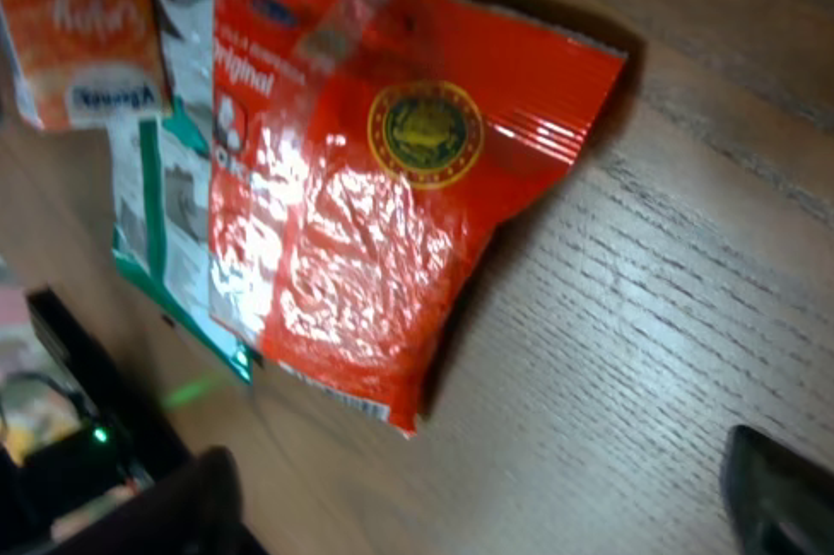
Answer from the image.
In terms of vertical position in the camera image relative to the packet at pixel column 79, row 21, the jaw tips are further down.
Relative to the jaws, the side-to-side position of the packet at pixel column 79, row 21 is 146mm to the left.
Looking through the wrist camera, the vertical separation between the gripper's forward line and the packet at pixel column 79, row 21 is 74mm up.
